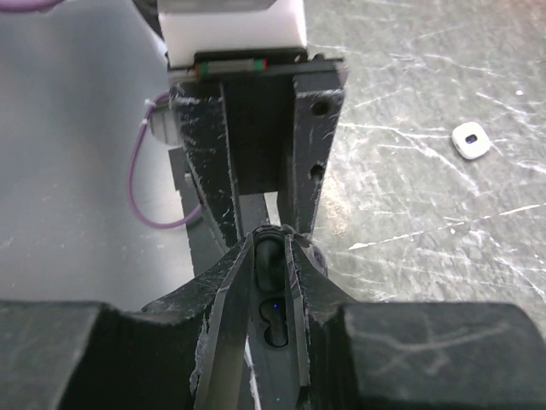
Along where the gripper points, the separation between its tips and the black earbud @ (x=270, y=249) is 7 mm.
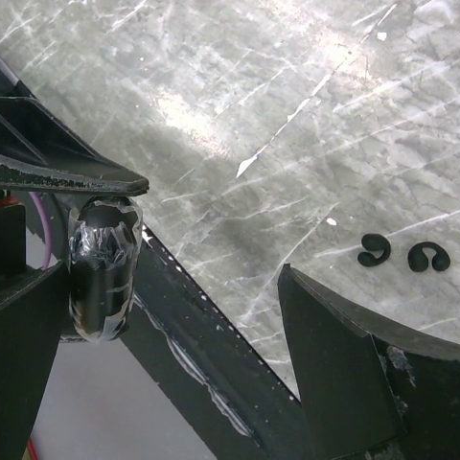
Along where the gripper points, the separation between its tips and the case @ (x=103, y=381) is 63 mm.
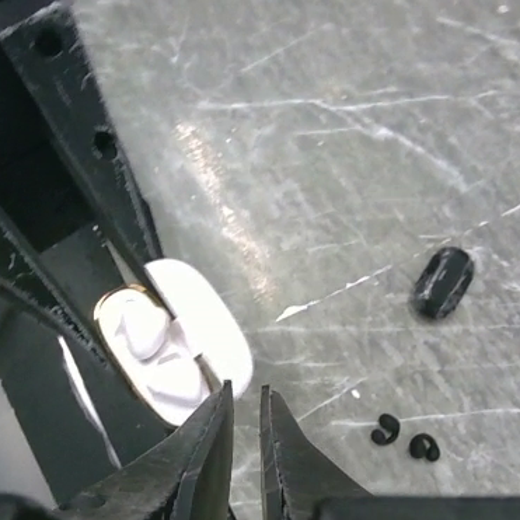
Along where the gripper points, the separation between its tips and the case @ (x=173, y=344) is 33 mm.
